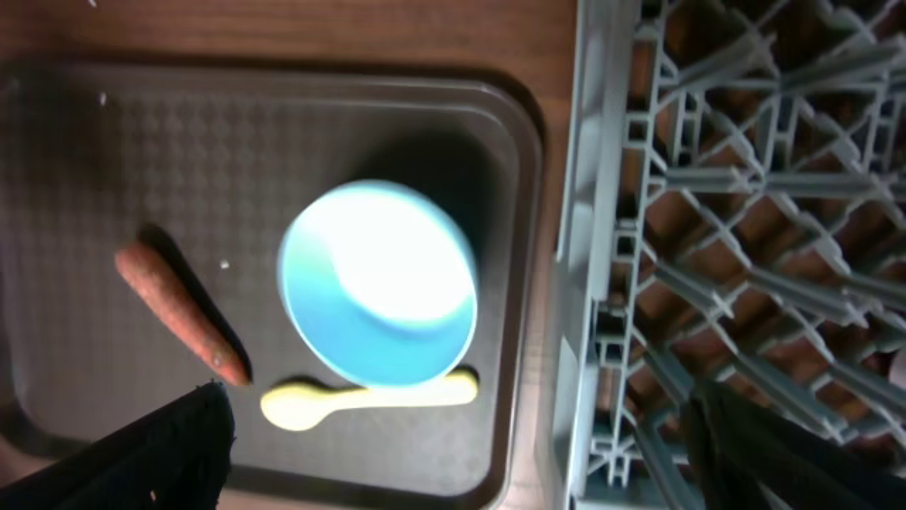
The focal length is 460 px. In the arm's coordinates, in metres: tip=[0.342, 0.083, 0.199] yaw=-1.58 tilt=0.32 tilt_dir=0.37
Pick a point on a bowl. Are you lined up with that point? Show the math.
Bowl: at (375, 262)
Going straight down, the gripper lands at: (489, 264)
Offset right in the picture ≈ -0.072 m
Offset up in the picture ≈ 0.001 m
Picture right, in the arm's axes = (cos(yaw), sin(yaw)) = (cos(-1.58), sin(-1.58)) = (-0.009, -1.000)
Picture up, in the arm's axes = (-sin(yaw), cos(yaw)) = (1.000, -0.009)
Move = offset right * picture right + offset up * picture up = -0.072 * (-0.009, -1.000) + 0.001 * (1.000, -0.009) = (0.002, 0.072) m
Target = tip + move = (0.342, 0.083) + (0.002, 0.072) = (0.344, 0.155) m
Length of the move = sqrt(0.002^2 + 0.072^2) = 0.072 m
Lined up (within 0.02 m)? 0.072 >= 0.02, so no
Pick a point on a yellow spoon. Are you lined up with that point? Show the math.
Yellow spoon: at (297, 404)
Going straight down, the gripper lands at: (489, 264)
Offset right in the picture ≈ -0.134 m
Offset up in the picture ≈ -0.104 m
Picture right, in the arm's axes = (cos(yaw), sin(yaw)) = (cos(-1.58), sin(-1.58)) = (-0.009, -1.000)
Picture up, in the arm's axes = (-sin(yaw), cos(yaw)) = (1.000, -0.009)
Move = offset right * picture right + offset up * picture up = -0.134 * (-0.009, -1.000) + (-0.104) * (1.000, -0.009) = (-0.103, 0.135) m
Target = tip + move = (0.342, 0.083) + (-0.103, 0.135) = (0.239, 0.218) m
Length of the move = sqrt((-0.103)^2 + 0.135^2) = 0.170 m
Lined up (within 0.02 m)? 0.170 >= 0.02, so no
